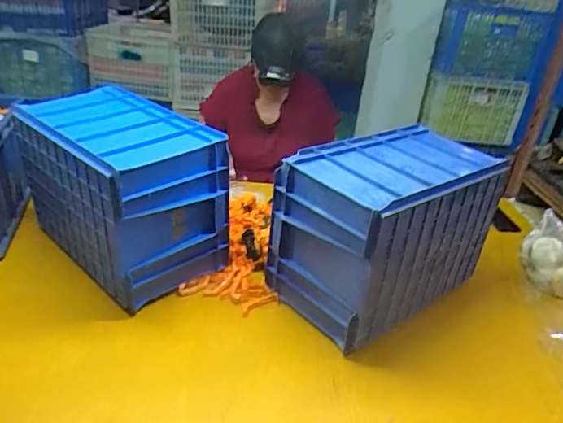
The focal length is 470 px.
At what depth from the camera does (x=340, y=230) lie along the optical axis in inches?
35.18

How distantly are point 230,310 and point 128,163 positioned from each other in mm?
396

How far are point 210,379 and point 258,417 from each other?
11.8 centimetres

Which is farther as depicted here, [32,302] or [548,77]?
[548,77]

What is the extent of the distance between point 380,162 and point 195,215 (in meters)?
0.43

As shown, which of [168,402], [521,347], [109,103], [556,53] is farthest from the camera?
[556,53]

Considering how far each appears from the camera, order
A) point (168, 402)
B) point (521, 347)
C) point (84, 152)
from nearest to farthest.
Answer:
point (168, 402) < point (84, 152) < point (521, 347)

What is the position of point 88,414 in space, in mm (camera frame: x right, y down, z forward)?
(-343, 361, 827)

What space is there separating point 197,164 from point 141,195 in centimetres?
13.6

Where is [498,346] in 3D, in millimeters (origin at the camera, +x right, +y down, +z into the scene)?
(460, 287, 987)

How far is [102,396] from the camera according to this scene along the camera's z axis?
84.0cm

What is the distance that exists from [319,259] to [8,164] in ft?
2.95

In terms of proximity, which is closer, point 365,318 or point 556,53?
point 365,318

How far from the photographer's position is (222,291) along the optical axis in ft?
3.60

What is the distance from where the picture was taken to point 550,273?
1226mm

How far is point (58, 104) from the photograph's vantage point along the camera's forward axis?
120.9cm

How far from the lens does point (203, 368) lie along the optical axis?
34.81 inches

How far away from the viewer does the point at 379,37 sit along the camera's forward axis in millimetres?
2728

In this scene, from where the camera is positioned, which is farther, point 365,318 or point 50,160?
point 50,160

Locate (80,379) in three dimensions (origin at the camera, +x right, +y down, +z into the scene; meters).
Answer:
(-0.382, 0.319, 0.883)

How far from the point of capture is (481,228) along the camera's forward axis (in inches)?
43.93

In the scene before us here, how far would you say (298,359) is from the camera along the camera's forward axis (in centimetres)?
92.4

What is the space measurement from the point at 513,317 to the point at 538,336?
0.222 ft
